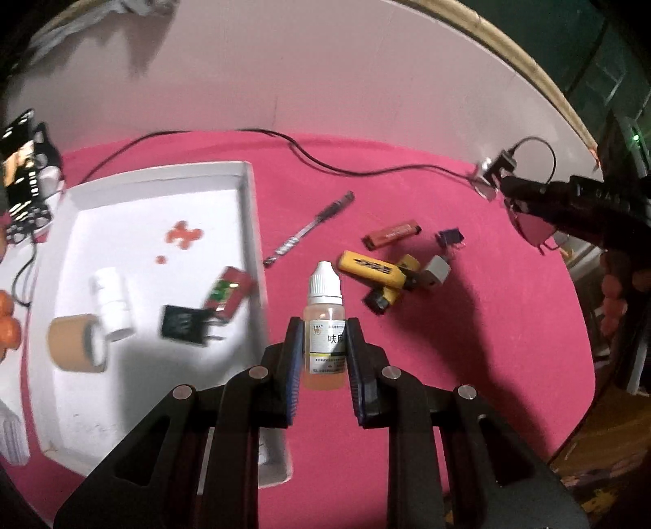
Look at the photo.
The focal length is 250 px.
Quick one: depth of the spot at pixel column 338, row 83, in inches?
Depth: 11.5 inches.

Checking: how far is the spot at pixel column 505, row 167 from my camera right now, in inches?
13.2 inches from the camera.

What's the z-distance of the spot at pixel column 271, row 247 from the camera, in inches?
Around 10.1 inches.

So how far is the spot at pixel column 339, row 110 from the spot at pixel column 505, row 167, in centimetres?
30.9 centimetres or so.

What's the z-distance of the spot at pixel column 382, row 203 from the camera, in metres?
The spot at pixel column 382, row 203 sits about 0.321 metres away.

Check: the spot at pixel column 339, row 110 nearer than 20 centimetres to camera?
no

